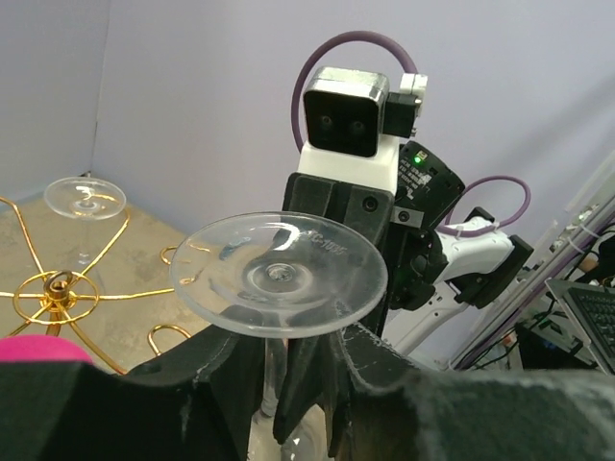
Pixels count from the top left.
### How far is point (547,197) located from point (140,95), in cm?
88.6 cm

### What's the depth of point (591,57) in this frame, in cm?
61.6 cm

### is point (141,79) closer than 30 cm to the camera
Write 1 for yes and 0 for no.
0

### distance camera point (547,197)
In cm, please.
71.8 cm

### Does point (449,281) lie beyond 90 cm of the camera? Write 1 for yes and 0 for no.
0

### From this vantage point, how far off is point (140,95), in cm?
83.9 cm

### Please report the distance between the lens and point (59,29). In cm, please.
69.4 cm

